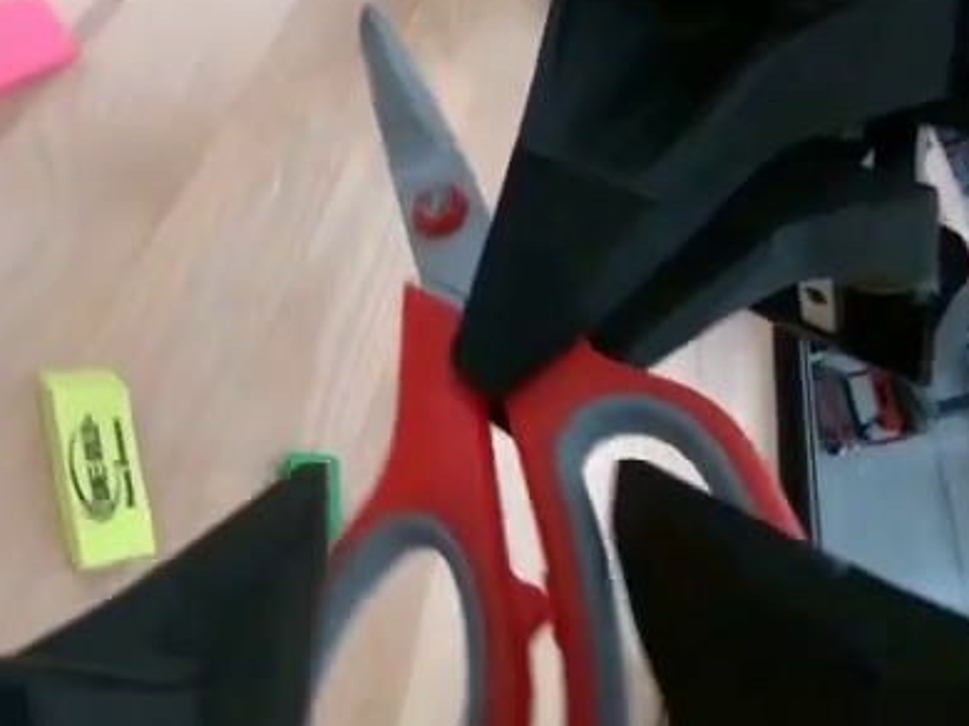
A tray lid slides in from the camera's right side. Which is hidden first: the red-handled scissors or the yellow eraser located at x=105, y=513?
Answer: the red-handled scissors
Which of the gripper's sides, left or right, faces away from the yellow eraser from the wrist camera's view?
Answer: right
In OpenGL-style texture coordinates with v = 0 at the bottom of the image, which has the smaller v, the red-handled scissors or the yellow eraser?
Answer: the yellow eraser
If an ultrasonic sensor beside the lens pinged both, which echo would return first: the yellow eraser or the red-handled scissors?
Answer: the red-handled scissors
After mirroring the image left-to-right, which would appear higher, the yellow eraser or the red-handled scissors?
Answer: the red-handled scissors
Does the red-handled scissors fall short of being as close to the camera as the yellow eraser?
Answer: no
